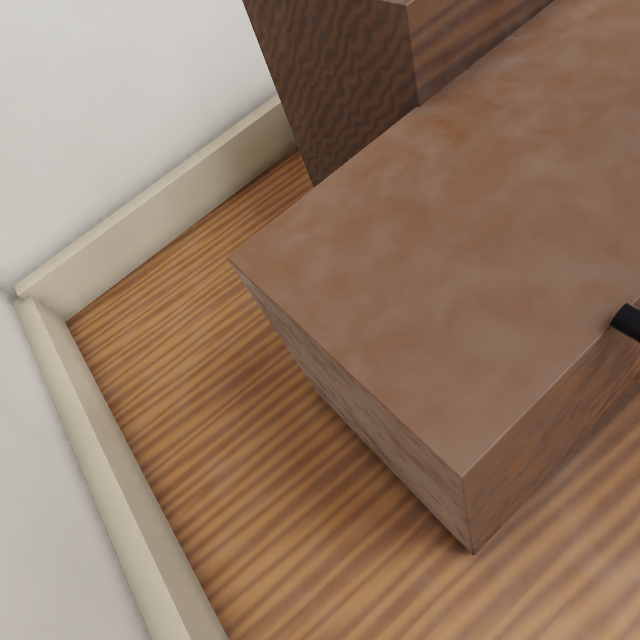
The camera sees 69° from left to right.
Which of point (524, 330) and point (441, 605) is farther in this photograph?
point (441, 605)

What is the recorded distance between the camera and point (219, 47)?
97.4cm

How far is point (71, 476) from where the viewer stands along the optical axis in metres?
0.651

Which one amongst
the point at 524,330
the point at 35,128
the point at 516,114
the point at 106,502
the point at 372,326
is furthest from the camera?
the point at 35,128

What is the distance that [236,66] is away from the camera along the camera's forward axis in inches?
40.04

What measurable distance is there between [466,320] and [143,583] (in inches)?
19.84

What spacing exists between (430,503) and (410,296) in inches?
11.24

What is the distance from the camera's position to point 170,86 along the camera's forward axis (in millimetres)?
957

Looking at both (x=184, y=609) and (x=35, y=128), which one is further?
(x=35, y=128)

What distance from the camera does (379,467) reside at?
66.5 cm

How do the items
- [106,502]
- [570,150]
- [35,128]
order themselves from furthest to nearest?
[35,128] → [106,502] → [570,150]

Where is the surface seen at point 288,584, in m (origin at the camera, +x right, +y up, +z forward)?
(-0.042, -0.349, 0.614)

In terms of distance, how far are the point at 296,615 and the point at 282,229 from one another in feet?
1.581

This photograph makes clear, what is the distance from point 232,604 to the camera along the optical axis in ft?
2.036

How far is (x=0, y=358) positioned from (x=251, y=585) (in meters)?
0.519

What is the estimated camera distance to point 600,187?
403 mm

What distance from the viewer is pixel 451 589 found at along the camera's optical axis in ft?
1.836

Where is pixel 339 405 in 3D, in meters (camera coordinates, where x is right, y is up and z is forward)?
(0.026, -0.112, 0.612)

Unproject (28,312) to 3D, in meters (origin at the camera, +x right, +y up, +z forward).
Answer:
(-0.588, 0.015, 0.938)

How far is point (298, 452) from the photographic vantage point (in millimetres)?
713

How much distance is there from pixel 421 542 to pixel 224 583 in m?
0.275

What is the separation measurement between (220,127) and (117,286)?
1.426 ft

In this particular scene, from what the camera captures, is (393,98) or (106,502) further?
(106,502)
